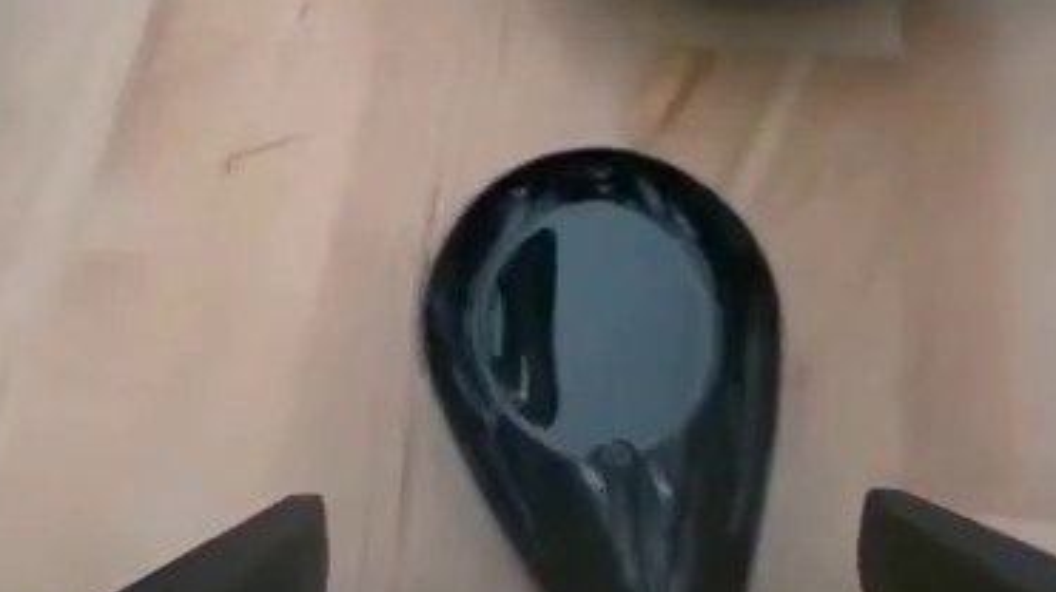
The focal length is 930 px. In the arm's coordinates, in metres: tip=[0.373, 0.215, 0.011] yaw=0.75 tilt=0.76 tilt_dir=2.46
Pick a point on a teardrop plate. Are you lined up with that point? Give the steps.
Teardrop plate: at (604, 397)
Going straight down, the gripper lands at: (601, 528)
Error right in the picture ~ 0.000 m
Error up in the picture ~ 0.019 m
Picture right, in the arm's axes = (cos(yaw), sin(yaw)) = (cos(0.75), sin(0.75)) = (0.732, 0.682)
Picture up, in the arm's axes = (-sin(yaw), cos(yaw)) = (-0.682, 0.732)
Move = error right * picture right + error up * picture up = 0.000 * (0.732, 0.682) + 0.019 * (-0.682, 0.732) = (-0.013, 0.014) m
New position = tip + move = (0.373, 0.215) + (-0.013, 0.014) = (0.360, 0.229) m
Length of the move = sqrt((-0.013)**2 + 0.014**2) = 0.019 m
Lined up (within 0.02 m)? 0.019 < 0.02, so yes
